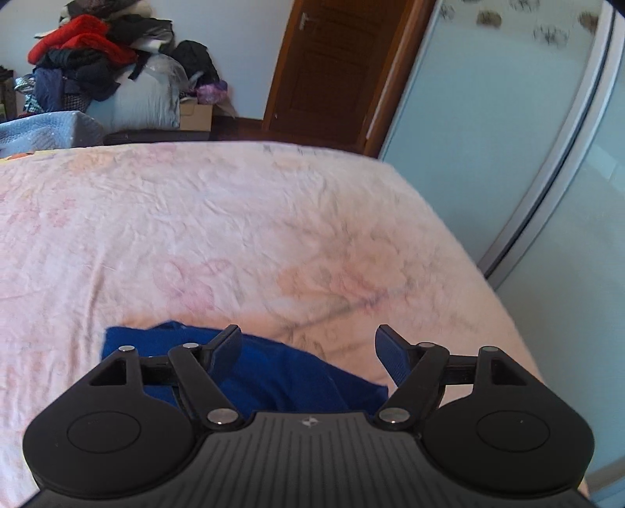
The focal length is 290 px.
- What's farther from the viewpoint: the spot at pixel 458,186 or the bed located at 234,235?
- The spot at pixel 458,186
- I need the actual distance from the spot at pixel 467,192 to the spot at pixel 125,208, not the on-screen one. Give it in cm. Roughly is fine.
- 90 cm
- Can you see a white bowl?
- No
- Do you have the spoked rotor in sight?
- No
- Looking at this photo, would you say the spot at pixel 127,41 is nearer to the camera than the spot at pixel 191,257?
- No
